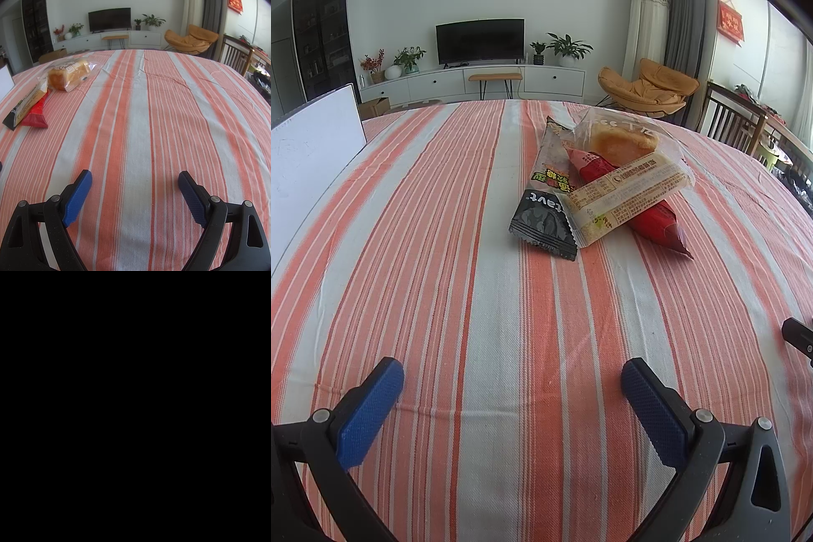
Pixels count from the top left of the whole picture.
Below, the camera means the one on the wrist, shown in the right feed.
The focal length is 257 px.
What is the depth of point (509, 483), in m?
0.081
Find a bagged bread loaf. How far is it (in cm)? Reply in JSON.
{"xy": [626, 140], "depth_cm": 18.0}
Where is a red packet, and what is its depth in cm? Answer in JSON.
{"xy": [653, 217], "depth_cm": 14.2}
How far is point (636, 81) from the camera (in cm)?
147.0
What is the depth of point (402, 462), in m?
0.083
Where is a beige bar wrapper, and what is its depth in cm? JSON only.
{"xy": [628, 190], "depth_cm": 14.3}
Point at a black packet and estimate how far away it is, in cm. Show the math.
Position in the image: (543, 209)
Edge pixels: (517, 208), (571, 232)
Span in pixels = sqrt((571 - 517)^2 + (232 - 208)^2) = 59 px
Real span ≈ 3.6 cm
Depth = focal length * real span / span in pixels = 257 * 3.6 / 59 = 15.7 cm
